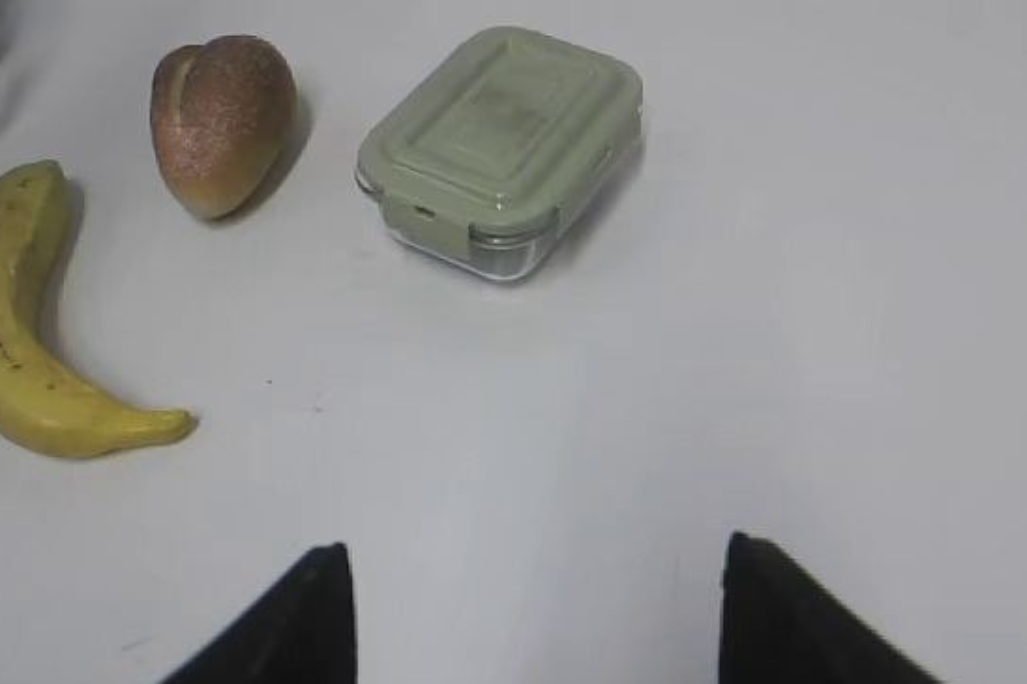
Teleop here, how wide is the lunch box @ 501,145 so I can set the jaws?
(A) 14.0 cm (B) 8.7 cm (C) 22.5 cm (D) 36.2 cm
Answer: (A) 14.0 cm
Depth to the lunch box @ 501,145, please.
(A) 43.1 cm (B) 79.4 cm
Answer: (A) 43.1 cm
